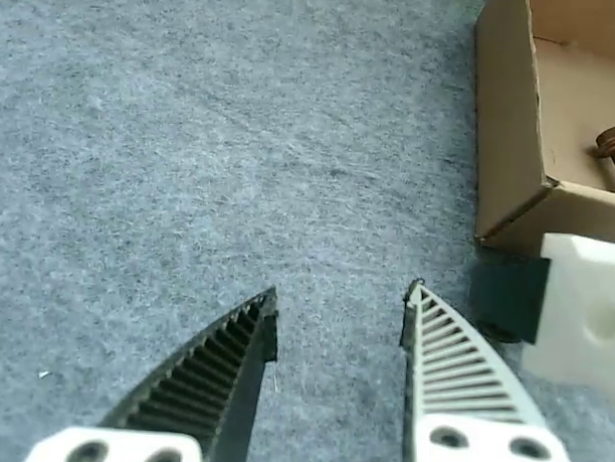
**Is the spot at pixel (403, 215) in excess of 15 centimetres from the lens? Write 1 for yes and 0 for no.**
1

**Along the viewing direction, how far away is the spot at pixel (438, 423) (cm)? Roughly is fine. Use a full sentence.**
The estimated depth of the spot at pixel (438, 423) from the camera is 8 centimetres.

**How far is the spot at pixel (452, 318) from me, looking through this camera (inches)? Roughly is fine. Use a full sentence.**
The z-distance from the camera to the spot at pixel (452, 318) is 4 inches.

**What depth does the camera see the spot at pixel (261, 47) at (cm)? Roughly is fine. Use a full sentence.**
In this image, the depth of the spot at pixel (261, 47) is roughly 24 centimetres.

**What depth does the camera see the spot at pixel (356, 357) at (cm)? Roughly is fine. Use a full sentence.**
The z-distance from the camera to the spot at pixel (356, 357) is 18 centimetres.

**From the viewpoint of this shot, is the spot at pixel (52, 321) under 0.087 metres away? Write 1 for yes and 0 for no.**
0

